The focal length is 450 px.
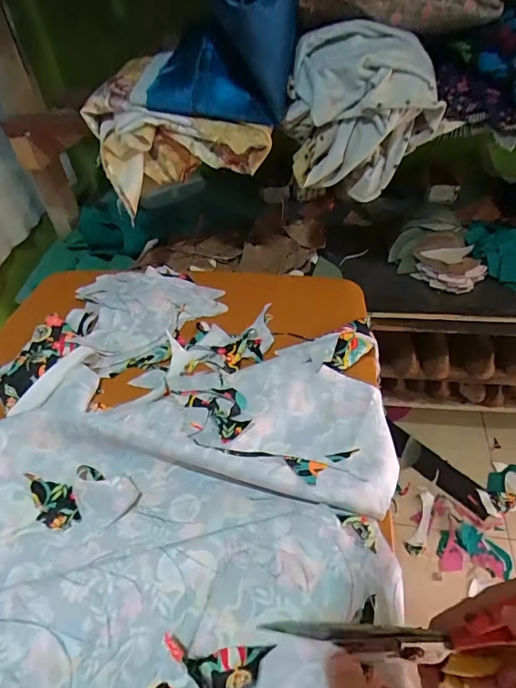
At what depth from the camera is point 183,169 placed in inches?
25.40

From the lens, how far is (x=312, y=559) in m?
0.353

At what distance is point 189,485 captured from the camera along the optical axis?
412 millimetres

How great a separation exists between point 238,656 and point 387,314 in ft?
1.792

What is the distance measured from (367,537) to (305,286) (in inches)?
14.58

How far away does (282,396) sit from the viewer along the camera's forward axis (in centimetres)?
46.3

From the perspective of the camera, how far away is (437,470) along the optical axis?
1126 mm

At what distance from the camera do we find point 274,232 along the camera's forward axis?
787 millimetres

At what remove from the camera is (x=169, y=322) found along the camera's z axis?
56.7cm

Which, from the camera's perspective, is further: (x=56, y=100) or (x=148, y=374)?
(x=56, y=100)

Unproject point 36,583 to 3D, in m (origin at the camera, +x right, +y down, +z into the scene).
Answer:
(-0.171, 0.185, 0.347)

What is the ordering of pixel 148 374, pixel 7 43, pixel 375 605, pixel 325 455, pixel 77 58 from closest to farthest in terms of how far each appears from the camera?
pixel 375 605 → pixel 325 455 → pixel 148 374 → pixel 7 43 → pixel 77 58

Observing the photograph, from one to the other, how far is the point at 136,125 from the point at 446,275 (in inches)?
19.75

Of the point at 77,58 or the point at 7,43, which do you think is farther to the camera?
the point at 77,58

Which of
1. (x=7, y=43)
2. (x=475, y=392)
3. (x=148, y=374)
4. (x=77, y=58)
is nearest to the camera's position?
(x=148, y=374)

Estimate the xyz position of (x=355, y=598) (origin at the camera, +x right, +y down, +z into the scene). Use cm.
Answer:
(7.2, 18.8, 33.1)

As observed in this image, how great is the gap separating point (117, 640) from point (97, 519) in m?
0.097

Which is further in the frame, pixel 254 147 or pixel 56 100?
pixel 56 100

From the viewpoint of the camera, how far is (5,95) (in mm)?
729

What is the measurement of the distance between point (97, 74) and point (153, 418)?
0.765 m

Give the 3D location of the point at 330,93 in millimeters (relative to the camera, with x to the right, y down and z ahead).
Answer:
(89, -307, 550)

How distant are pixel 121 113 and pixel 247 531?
0.533m

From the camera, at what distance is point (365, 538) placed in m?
0.366
